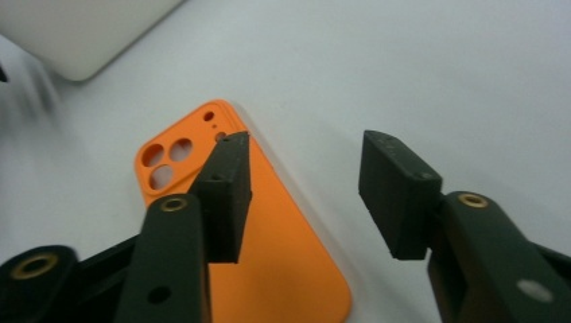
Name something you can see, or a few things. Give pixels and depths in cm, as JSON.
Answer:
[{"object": "case", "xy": [276, 245], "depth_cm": 13.8}]

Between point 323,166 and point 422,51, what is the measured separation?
9.6 centimetres

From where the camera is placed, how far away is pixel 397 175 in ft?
0.261

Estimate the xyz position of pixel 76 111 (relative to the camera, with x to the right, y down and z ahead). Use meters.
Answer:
(-0.182, -0.044, 0.253)

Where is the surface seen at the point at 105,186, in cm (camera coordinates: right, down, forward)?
(-12.5, 1.8, 20.3)

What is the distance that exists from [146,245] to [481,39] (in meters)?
0.203

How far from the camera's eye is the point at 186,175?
0.168 meters

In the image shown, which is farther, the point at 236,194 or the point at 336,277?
the point at 336,277

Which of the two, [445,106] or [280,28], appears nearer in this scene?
[445,106]

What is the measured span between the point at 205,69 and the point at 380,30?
5.19 inches

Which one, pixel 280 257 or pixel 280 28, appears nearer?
pixel 280 257

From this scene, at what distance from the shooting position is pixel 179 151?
183 millimetres

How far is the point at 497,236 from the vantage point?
61 mm

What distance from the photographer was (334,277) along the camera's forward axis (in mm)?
125

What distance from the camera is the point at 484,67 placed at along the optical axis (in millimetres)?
163

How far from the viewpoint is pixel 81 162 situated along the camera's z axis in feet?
0.727

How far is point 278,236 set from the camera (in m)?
0.139
